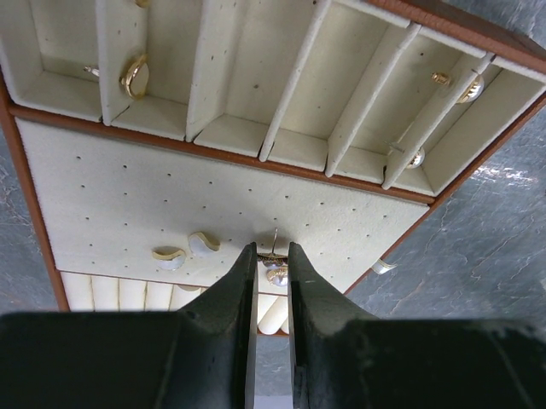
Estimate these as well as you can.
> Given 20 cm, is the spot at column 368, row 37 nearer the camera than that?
Yes.
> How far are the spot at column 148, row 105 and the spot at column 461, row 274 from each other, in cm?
Roughly 22.8 cm in a straight line.
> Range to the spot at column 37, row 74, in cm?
I'd say 10.0 cm.
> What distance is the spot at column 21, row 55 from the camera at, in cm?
Around 9.2 cm.
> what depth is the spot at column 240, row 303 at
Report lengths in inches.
Maybe 3.2 in.
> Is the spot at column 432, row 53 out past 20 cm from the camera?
No.
